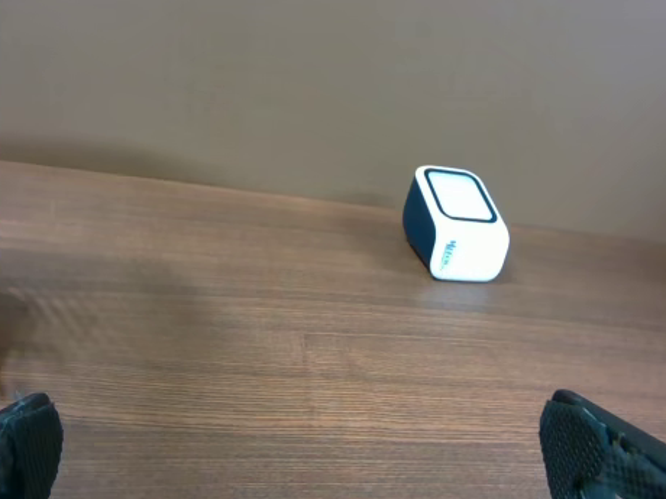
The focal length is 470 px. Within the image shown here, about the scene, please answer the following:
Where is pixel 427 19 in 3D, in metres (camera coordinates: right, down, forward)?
(0.107, -0.263, 0.543)

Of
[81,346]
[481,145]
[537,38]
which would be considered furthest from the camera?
[481,145]

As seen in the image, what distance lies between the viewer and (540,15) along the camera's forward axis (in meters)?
0.56

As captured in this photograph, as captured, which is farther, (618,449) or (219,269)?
(219,269)

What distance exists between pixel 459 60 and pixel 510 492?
47.0 centimetres

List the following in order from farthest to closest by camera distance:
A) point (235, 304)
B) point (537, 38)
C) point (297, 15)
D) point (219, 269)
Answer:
point (537, 38) > point (297, 15) > point (219, 269) > point (235, 304)

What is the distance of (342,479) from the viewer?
0.928 ft

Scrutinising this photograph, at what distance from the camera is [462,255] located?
0.51m

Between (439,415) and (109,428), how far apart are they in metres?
0.23

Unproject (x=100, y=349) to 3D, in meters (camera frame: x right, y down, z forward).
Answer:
(-0.169, 0.073, 0.330)

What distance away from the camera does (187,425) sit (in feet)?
0.95

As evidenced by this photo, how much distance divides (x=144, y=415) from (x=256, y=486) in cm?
8.6

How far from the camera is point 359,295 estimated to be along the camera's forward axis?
1.512ft

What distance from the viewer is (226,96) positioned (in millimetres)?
559

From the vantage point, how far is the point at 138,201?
21.00 inches

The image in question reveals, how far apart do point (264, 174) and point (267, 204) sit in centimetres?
4.9

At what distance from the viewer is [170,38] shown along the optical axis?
517 millimetres

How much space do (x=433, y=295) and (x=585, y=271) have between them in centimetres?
25.4

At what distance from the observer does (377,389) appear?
0.35 metres

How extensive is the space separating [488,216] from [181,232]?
334 millimetres

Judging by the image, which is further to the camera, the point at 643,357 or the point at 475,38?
the point at 475,38

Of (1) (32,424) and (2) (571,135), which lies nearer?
(1) (32,424)

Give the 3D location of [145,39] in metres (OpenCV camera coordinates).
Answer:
(-0.211, -0.236, 0.514)
